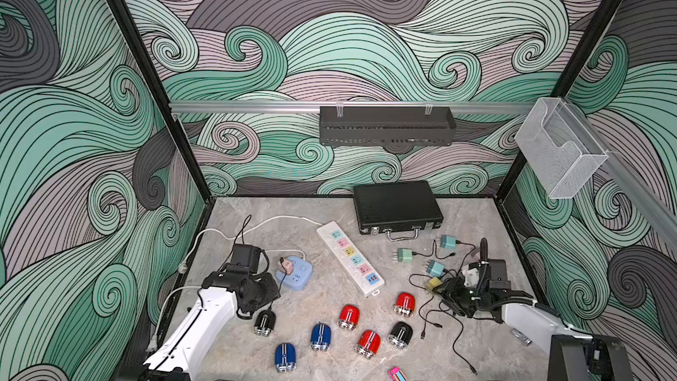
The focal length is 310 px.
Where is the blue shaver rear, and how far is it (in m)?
(320, 333), 0.856 m
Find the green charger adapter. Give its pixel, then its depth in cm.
(404, 255), 103.4 cm
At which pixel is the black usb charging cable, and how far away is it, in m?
(434, 253), 1.056 m
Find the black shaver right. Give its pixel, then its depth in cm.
(400, 335), 84.7 cm
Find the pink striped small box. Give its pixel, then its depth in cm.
(398, 377), 78.1 cm
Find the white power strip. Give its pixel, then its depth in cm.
(369, 280), 96.2 cm
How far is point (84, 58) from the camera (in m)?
0.68
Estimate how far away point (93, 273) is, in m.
0.71
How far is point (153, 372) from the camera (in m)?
0.42
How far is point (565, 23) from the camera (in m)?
0.81
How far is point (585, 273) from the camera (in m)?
0.86
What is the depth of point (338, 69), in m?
0.90
